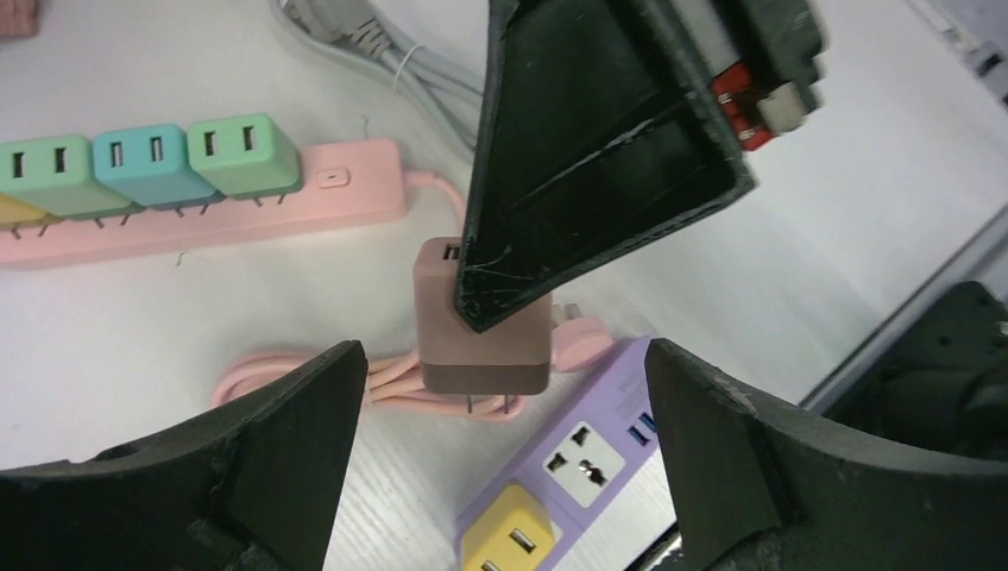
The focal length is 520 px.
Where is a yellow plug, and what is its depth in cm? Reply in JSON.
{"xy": [509, 541], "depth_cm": 22.2}
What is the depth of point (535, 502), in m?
0.239
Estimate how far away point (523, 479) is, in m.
0.271
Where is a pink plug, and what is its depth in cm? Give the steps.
Location: (583, 339)
Edges: (582, 315), (582, 369)
Size in the image = 369 - 315 = 54 px
Real size ≈ 3.1 cm
Depth = focal length · real size / size in the image = 520 · 3.1 / 54 = 29.9 cm
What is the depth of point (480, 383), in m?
0.158
